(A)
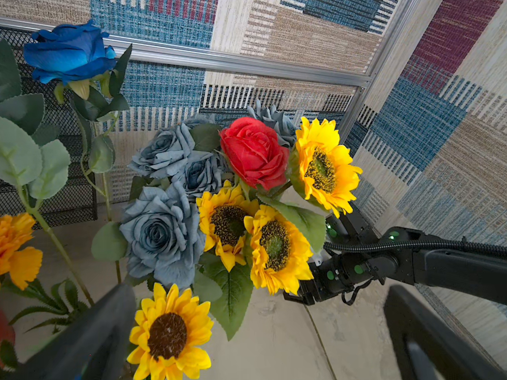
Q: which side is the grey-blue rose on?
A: Left
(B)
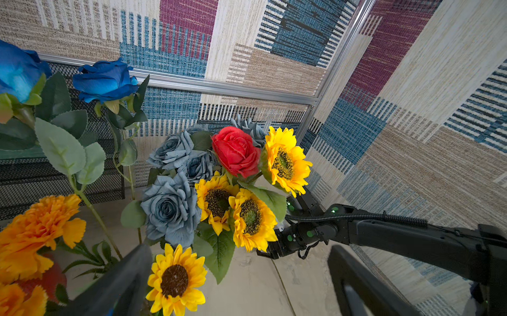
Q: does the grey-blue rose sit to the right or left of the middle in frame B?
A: Left
